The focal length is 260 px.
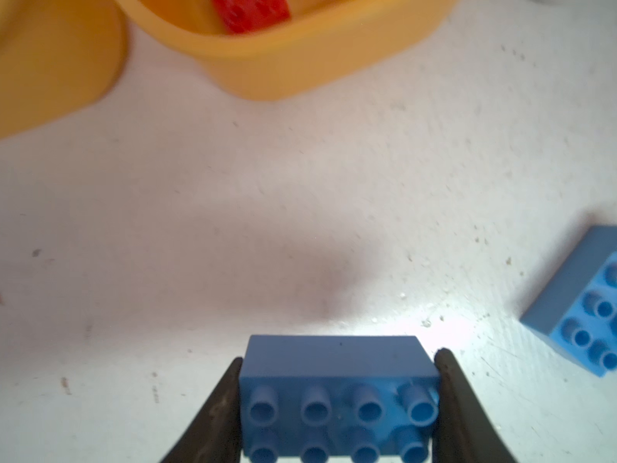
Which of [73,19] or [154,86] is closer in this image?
[73,19]

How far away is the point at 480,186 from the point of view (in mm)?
143

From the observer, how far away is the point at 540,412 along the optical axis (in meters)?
0.146

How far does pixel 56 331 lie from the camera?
0.513 feet

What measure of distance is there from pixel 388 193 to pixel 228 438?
0.404 feet

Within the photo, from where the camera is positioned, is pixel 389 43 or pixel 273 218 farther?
pixel 273 218

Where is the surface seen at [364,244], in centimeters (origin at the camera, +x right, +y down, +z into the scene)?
(3.2, 0.6, 14.7)

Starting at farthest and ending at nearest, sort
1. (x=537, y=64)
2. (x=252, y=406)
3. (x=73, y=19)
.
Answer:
(x=537, y=64) > (x=73, y=19) > (x=252, y=406)

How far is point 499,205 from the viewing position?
5.63 inches

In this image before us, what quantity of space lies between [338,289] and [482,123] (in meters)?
0.117

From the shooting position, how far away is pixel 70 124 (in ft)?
0.496

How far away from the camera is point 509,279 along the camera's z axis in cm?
14.4

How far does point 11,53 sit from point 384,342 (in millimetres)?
175

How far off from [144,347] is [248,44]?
16.1cm

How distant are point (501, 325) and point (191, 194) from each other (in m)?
0.188

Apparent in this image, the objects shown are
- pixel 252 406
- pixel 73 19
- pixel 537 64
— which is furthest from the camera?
pixel 537 64

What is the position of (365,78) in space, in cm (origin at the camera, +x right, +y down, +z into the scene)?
(3.2, -7.9, 14.3)

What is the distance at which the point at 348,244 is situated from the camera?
0.483 feet

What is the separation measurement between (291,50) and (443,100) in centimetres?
9.4

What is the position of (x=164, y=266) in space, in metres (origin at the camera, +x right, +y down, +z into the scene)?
(-0.085, 0.019, 0.152)

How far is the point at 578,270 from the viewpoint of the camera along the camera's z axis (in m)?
0.134

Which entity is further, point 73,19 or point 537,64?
point 537,64

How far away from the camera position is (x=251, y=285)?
151 mm
